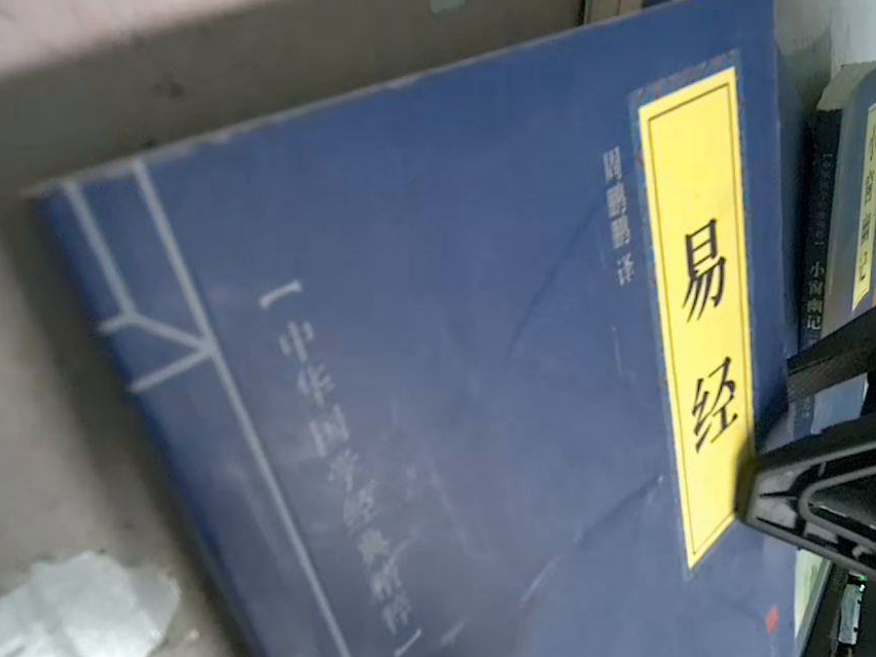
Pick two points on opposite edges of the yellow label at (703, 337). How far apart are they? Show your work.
Physical size ~ 9.7 cm
Endpoints: (686, 85), (717, 537)
Size in pixels = sqrt((717 - 686)**2 + (537 - 85)**2) = 453 px
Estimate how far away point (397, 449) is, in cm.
9.0
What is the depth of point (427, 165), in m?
0.088
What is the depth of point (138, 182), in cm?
6.4
